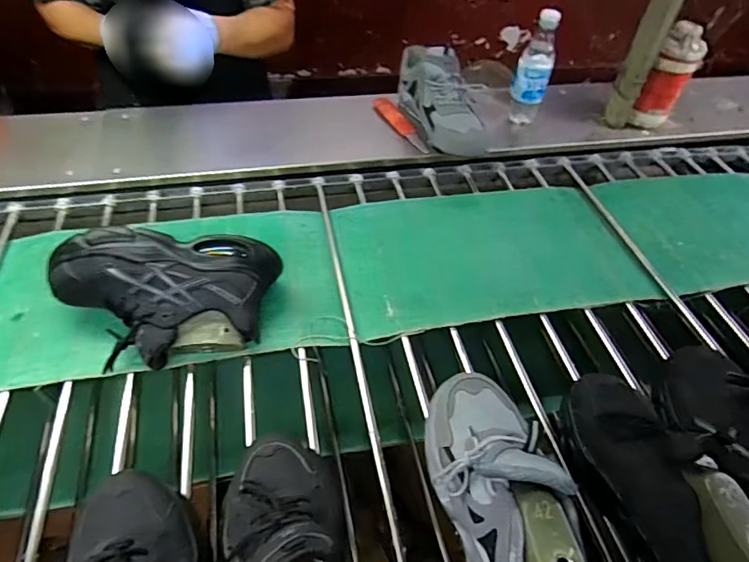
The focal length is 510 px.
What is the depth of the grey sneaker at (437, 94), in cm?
93.9
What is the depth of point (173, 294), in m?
0.583
